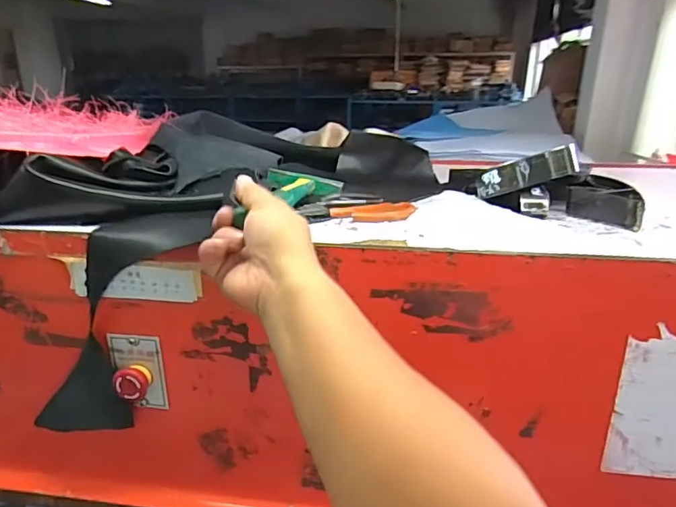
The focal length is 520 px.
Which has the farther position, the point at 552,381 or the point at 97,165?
the point at 97,165

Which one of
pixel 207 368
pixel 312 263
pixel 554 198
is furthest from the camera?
pixel 554 198

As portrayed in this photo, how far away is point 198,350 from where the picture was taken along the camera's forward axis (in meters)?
0.540

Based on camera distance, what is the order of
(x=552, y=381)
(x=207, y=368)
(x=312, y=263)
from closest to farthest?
(x=312, y=263), (x=552, y=381), (x=207, y=368)

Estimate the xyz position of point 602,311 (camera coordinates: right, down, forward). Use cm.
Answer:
(23.6, 5.2, 47.0)

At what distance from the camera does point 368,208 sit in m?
0.605

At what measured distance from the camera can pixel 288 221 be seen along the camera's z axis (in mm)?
380

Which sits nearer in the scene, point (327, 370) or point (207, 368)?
point (327, 370)

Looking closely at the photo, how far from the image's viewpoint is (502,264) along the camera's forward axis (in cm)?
46.7

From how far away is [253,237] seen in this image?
380mm

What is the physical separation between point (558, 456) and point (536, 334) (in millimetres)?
136

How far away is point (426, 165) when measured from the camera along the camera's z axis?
31.10 inches

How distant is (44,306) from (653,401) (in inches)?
24.69

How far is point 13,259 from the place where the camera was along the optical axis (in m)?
0.538

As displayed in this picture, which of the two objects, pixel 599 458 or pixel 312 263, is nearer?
pixel 312 263

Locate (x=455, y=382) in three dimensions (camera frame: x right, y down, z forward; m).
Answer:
(0.114, 0.126, 0.504)

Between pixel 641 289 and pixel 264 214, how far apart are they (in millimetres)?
330

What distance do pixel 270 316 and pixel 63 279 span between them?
31.1 centimetres

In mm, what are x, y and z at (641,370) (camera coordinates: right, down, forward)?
(277, 108, 479)

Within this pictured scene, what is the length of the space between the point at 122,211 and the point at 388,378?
0.383m

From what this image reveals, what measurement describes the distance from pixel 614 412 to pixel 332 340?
0.337 m

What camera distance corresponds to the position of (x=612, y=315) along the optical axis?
469 millimetres

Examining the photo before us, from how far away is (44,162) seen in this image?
569mm
